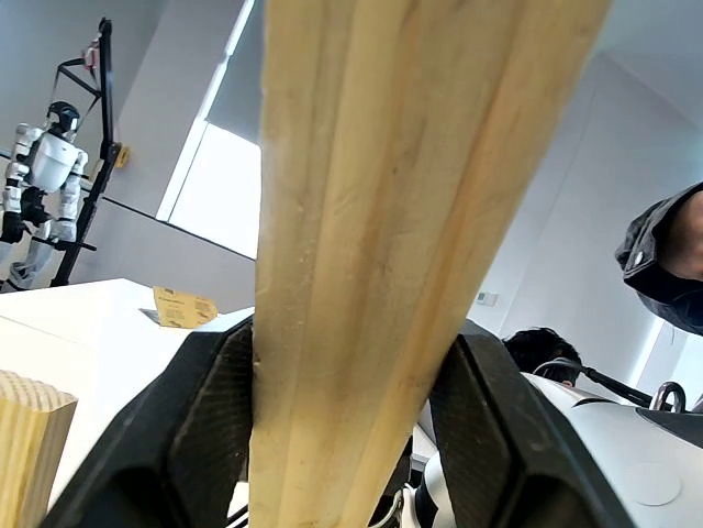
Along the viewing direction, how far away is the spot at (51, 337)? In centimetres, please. 46.1 centimetres
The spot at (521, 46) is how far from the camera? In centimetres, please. 5.0 centimetres
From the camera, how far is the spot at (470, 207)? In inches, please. 2.4 inches
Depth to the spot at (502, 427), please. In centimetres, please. 5.9 centimetres
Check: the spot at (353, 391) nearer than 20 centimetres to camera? Yes
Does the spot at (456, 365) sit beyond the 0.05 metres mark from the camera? Yes
